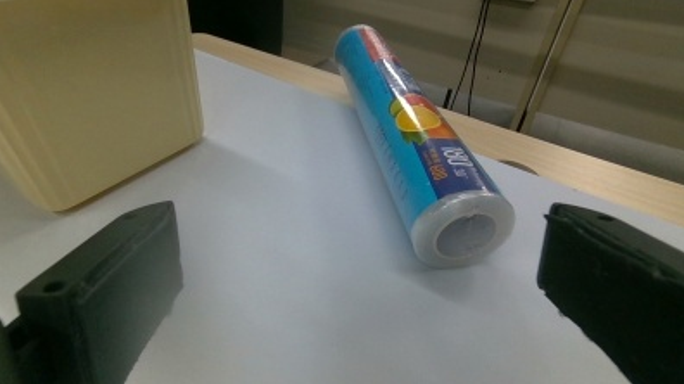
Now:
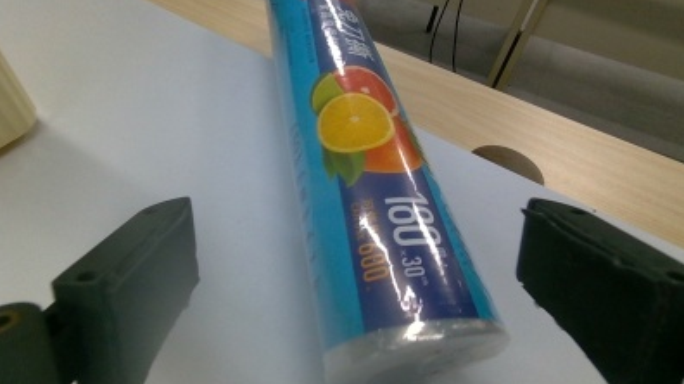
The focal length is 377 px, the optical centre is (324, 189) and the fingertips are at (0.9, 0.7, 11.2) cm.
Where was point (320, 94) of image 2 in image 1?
[395, 107]
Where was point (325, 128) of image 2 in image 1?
[401, 122]
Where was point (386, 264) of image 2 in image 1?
[445, 172]
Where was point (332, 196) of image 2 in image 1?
[410, 151]
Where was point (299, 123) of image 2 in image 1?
[382, 124]
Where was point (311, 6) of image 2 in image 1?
[380, 65]
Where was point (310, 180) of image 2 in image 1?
[394, 148]
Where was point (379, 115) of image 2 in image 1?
[431, 115]
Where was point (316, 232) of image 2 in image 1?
[402, 169]
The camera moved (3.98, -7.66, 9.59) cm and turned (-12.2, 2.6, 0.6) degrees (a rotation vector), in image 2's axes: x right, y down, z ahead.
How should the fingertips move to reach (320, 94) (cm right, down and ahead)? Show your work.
Same point in image 1: (395, 107)
Lens distortion: small
Corrected for the turn = (395, 107) rotated by (12.2, -2.6, -0.6) degrees = (381, 18)
Disparity in y = 18 − 94 = -76 px
Pixels from centre = 18 − 189 = -171 px
Depth = (focal length × move down − pixels from centre × move ahead) / disparity = (377 × (-7.66) − (-171) × 9.59) / (-76) = (-2887.82 − (-1639.89)) / (-76) = -1247.93 / (-76) = 16.4 cm
Right of the camera = (x − centre x) × depth / focal length = (320 − 324) × 16.4 / 377 = -0.2 cm
Down from the camera = (y − centre y) × depth / focal length = (94 − 189) × 16.4 / 377 = -4.1 cm
Offset = (right, down, depth) − fingertips = (-0.2, -4.1, 16.4) − (0.9, 0.7, 11.2) = (-1.1, -4.8, 5.2) cm
Would closing now pinch that exact spot? no
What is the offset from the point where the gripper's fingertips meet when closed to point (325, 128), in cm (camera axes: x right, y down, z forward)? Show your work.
Same point in image 1: (401, 122)
Lens distortion: small
Corrected for the turn = (401, 122) rotated by (12.2, -2.6, -0.6) degrees = (386, 35)
Disparity in y = 35 − 128 = -93 px
Pixels from centre = 35 − 189 = -154 px
Depth = (focal length × move down − pixels from centre × move ahead) / disparity = (377 × (-7.66) − (-154) × 9.59) / (-93) = (-2887.82 − (-1476.86)) / (-93) = -1410.96 / (-93) = 15.2 cm
Right of the camera = (x − centre x) × depth / focal length = (325 − 324) × 15.2 / 377 = 0.0 cm
Down from the camera = (y − centre y) × depth / focal length = (128 − 189) × 15.2 / 377 = -2.5 cm
Offset = (right, down, depth) − fingertips = (0.0, -2.5, 15.2) − (0.9, 0.7, 11.2) = (-0.9, -3.2, 4.0) cm
Would closing now pinch that exact spot? no
